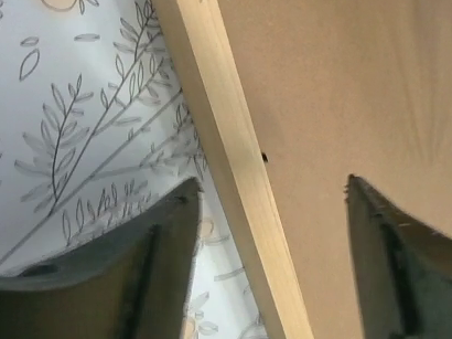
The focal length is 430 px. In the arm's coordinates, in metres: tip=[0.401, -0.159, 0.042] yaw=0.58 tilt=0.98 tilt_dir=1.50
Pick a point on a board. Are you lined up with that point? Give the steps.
Board: at (370, 42)
Going straight down, the gripper lands at: (240, 180)
Offset right in the image ≈ 0.089 m
Offset up in the image ≈ 0.055 m
Image right, in the arm's axes = (cos(yaw), sin(yaw)) = (cos(0.58), sin(0.58)) = (0.836, 0.548)
Image up, in the arm's axes = (-sin(yaw), cos(yaw)) = (-0.548, 0.836)
Move = offset right * image right + offset up * image up = 0.089 * (0.836, 0.548) + 0.055 * (-0.548, 0.836) = (0.044, 0.095) m
Goal = tip + move = (0.401, -0.159) + (0.044, 0.095) = (0.445, -0.064) m
Length of the move = sqrt(0.044^2 + 0.095^2) = 0.105 m
Lined up (within 0.02 m)? 0.105 >= 0.02, so no
